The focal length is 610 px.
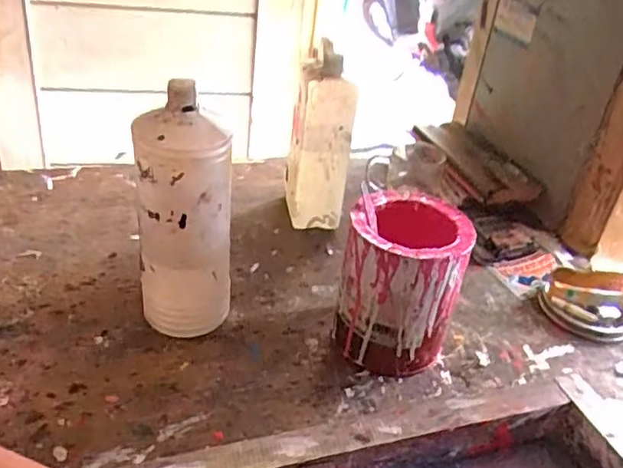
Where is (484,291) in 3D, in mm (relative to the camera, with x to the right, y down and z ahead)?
(196, 66, 693)

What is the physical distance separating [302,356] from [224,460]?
0.543ft

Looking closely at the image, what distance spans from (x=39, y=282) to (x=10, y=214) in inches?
5.34

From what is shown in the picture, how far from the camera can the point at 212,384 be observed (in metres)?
0.542

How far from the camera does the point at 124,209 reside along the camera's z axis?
2.436 feet

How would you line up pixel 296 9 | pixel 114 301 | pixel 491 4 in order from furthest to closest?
pixel 296 9
pixel 491 4
pixel 114 301

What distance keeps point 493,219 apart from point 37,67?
1075mm

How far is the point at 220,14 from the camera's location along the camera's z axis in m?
1.454

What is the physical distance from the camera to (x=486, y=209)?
0.811m

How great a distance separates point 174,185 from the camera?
1.615ft

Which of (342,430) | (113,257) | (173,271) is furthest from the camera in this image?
(113,257)

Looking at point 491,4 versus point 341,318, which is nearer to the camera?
point 341,318

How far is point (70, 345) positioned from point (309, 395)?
22.2 centimetres

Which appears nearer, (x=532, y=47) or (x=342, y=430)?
(x=342, y=430)

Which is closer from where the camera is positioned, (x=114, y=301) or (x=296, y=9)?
(x=114, y=301)

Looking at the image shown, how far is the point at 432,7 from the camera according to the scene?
257.3 centimetres

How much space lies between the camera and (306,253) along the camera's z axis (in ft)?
2.358

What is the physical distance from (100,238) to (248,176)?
9.24 inches

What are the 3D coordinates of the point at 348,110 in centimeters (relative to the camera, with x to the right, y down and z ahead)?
(4.1, -13.8, 68.6)

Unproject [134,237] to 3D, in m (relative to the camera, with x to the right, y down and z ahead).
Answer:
(-0.206, 0.004, 0.713)

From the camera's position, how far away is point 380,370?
0.576 metres

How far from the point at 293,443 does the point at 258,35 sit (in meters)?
1.588

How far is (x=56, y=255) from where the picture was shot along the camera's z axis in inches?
25.95
